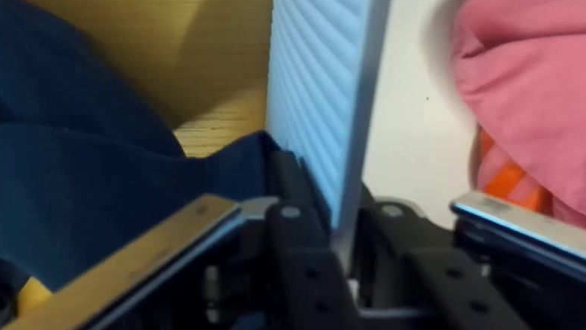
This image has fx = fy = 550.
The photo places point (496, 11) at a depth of 0.26 meters.
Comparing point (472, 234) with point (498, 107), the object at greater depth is point (498, 107).
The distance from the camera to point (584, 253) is 0.12 meters.
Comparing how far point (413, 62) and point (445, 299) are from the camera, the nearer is point (445, 299).
